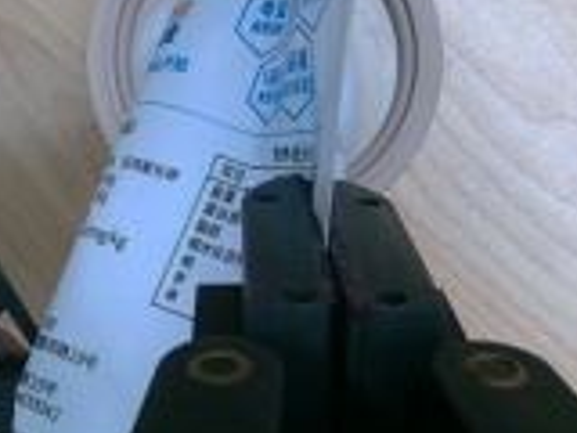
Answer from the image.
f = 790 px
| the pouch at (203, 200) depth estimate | 13.2 centimetres. |
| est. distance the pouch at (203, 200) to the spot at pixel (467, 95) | 16.4 centimetres. |
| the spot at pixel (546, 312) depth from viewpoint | 28.0 centimetres. |
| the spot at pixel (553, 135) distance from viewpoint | 27.7 centimetres. |
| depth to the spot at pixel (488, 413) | 6.9 centimetres. |
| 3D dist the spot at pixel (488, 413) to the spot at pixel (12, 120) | 22.2 centimetres. |
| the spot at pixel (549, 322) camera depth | 28.0 centimetres. |
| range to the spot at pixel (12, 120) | 25.6 centimetres. |
